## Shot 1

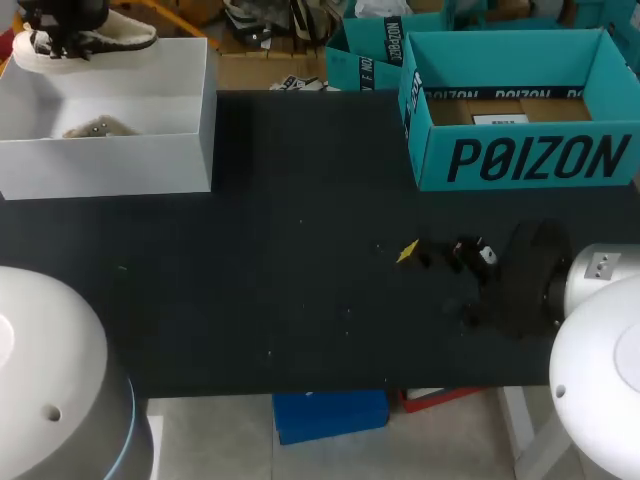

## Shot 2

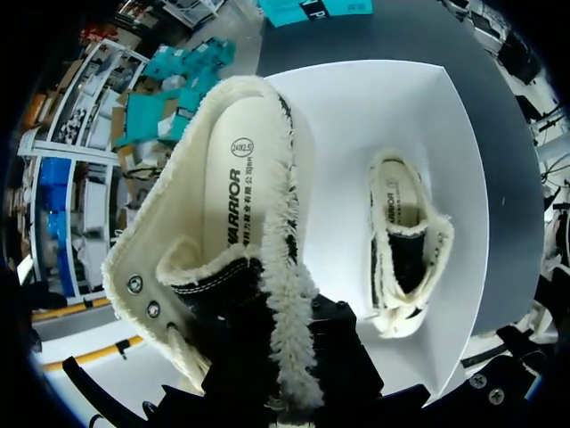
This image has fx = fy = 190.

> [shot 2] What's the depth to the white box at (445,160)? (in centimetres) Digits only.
21
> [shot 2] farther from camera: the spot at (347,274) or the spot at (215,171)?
spot at (347,274)
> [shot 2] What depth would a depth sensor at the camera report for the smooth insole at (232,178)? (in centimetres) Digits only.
11
